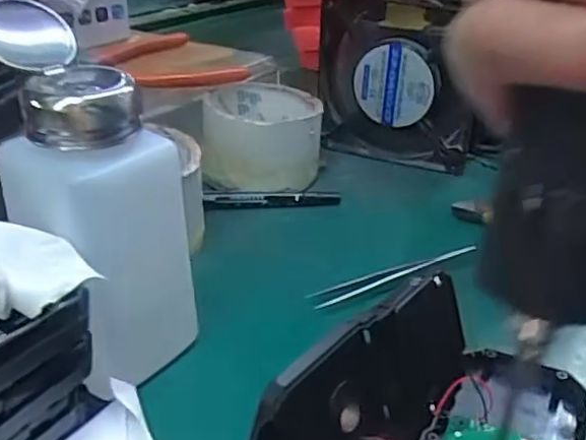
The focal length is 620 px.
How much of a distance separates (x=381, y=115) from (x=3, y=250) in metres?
0.306

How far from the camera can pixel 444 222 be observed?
0.395 metres

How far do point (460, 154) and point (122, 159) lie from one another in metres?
0.292

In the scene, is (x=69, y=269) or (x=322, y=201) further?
(x=322, y=201)

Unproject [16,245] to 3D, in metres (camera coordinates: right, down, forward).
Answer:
(-0.094, 0.008, 0.219)

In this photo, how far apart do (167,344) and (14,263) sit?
0.082 meters

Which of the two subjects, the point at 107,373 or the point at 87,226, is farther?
the point at 107,373

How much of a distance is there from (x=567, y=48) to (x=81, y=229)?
6.61 inches

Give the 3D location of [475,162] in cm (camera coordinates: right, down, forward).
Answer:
(13.4, -4.2, 44.6)

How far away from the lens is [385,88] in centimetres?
44.9

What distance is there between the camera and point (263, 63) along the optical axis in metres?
0.485

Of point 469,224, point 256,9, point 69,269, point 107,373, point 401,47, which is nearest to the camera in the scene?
point 69,269

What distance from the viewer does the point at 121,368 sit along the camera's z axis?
0.259 metres

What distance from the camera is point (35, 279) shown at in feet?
0.686

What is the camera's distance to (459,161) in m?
0.451

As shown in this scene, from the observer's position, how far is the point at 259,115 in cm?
46.2

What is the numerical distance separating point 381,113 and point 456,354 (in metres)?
0.245

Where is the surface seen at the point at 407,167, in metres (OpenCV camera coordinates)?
(0.087, -0.040, 0.466)

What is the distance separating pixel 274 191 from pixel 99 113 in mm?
205

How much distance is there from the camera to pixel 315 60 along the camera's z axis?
0.713m

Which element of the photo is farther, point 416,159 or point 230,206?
point 416,159

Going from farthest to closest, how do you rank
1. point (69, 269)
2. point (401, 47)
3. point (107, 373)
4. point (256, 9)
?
point (256, 9)
point (401, 47)
point (107, 373)
point (69, 269)

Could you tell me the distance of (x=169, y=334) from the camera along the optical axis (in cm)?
27.2
